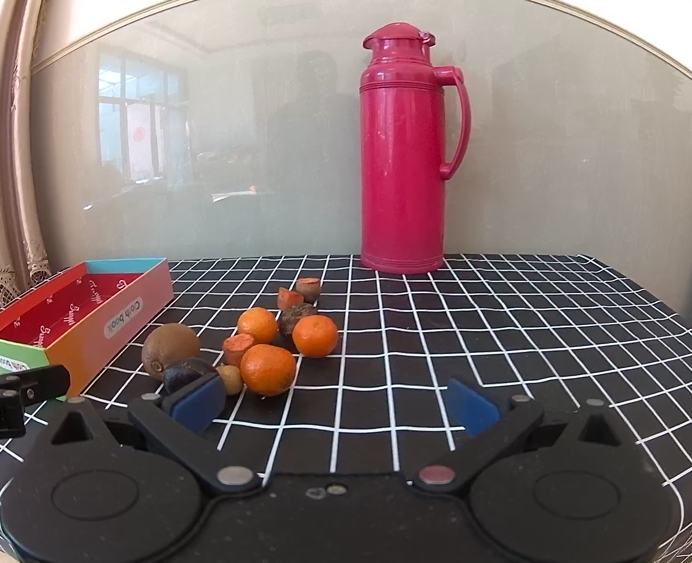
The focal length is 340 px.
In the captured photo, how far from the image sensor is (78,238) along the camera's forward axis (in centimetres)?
61.9

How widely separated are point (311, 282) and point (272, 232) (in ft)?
0.801

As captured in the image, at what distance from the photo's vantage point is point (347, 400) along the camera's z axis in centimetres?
24.4

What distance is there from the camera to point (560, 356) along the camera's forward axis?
280mm

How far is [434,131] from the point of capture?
43.7cm

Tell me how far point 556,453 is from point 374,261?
45.8 cm

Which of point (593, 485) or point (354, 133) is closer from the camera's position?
point (593, 485)

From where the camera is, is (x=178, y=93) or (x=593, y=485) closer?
(x=593, y=485)

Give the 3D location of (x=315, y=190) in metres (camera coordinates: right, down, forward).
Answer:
(-0.052, -0.158, 0.580)

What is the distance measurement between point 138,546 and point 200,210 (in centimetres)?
63.9

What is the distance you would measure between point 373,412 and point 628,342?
1.003 ft

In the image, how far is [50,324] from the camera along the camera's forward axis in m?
0.329

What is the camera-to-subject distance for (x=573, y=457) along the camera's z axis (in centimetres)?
5.3

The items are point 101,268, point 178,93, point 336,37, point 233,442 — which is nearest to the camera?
point 233,442

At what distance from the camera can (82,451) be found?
0.049m

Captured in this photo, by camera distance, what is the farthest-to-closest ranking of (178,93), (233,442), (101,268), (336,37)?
(178,93) → (336,37) → (101,268) → (233,442)

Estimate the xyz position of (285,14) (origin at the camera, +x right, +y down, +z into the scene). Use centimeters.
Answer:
(-10.3, -47.6, 46.5)

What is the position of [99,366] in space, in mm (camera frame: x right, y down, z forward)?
(-237, 79, 260)

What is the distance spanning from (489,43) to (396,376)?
586 mm

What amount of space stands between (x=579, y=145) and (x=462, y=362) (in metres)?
0.544

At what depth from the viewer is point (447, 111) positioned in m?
0.511

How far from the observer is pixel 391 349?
30.9 centimetres

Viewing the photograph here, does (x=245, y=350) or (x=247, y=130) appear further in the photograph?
(x=247, y=130)
